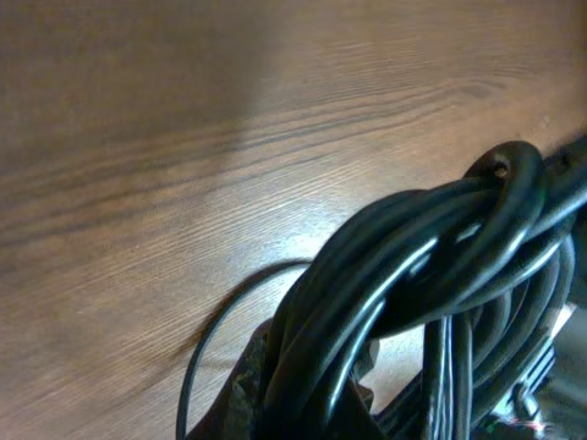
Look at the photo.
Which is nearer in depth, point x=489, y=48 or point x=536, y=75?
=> point x=489, y=48
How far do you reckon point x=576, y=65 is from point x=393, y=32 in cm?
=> 41.7 cm
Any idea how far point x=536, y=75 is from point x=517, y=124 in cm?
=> 8.0 cm
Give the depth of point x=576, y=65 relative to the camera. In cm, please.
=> 57.2 cm
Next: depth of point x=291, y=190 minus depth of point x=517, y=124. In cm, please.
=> -19.6 cm
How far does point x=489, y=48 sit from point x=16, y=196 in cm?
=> 45.2 cm
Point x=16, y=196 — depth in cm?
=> 18.3 cm
